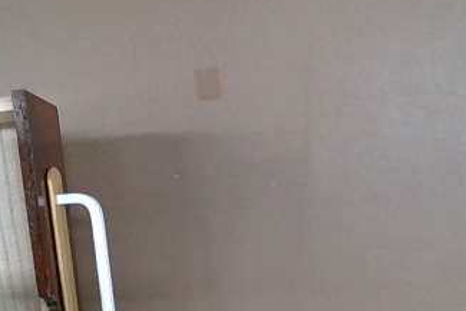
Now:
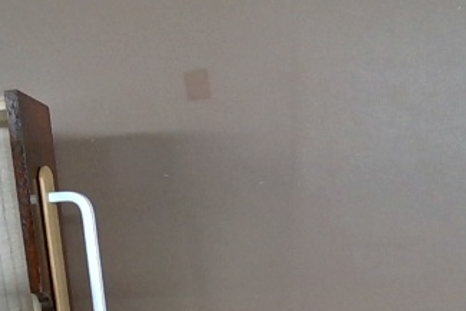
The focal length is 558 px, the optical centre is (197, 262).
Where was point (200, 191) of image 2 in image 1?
[210, 192]
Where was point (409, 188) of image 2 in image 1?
[425, 189]
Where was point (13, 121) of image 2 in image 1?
[21, 121]
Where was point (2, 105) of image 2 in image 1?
[9, 105]
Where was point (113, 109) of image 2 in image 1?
[123, 109]
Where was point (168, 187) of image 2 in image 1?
[178, 188]
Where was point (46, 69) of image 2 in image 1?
[55, 69]
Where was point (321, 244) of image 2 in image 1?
[335, 246]
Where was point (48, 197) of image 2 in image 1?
[56, 199]
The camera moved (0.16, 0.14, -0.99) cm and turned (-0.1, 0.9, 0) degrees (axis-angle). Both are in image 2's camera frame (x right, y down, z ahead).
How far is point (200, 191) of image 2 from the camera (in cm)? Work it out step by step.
In image 1: (210, 192)
Lens distortion: small
With the camera's turn undone = (210, 192) rotated by (0.1, -0.9, 0) degrees = (201, 191)
Disparity in x = 201 - 200 = 1 px, too small to triangulate
Depth: about 56.0 cm
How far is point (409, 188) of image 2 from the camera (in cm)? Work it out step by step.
In image 1: (425, 189)
Lens distortion: small
With the camera's turn undone = (425, 189) rotated by (0.1, -0.9, 0) degrees = (415, 188)
Disparity in x = 415 - 409 = 6 px, too small to triangulate
Depth: about 54.9 cm
